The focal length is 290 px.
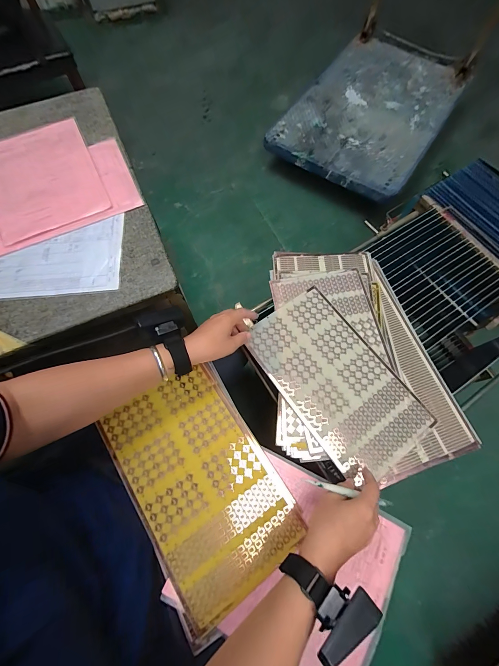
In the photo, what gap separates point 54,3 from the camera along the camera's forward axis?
1550mm

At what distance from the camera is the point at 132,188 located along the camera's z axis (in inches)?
22.88

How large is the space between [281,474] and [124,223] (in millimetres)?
537

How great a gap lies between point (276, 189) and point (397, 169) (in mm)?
476

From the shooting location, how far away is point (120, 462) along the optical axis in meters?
0.424

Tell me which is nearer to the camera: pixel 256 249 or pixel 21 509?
pixel 21 509

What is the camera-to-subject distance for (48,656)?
193mm

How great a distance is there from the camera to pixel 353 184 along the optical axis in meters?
1.099

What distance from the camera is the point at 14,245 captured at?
54.4cm

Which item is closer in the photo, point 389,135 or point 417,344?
point 417,344

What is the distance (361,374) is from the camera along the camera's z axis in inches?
19.99

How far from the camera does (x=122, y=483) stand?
0.417m

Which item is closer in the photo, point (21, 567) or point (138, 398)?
point (21, 567)

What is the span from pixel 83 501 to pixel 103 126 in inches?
30.02

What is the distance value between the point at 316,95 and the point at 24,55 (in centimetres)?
104.9

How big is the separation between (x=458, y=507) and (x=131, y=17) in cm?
281.6

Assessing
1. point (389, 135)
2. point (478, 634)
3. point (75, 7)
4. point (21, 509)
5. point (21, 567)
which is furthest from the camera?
point (75, 7)

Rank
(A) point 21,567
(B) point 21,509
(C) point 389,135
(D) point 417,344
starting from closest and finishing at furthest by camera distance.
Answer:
(A) point 21,567, (B) point 21,509, (D) point 417,344, (C) point 389,135

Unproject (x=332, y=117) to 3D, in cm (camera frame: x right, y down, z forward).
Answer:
(34.8, -89.7, 120.3)

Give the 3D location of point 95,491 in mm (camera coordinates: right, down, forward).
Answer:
(-196, 201, 366)

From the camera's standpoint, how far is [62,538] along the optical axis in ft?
0.896

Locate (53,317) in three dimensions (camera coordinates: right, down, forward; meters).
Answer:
(-0.339, -0.026, 0.500)

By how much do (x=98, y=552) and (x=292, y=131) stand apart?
4.603 ft
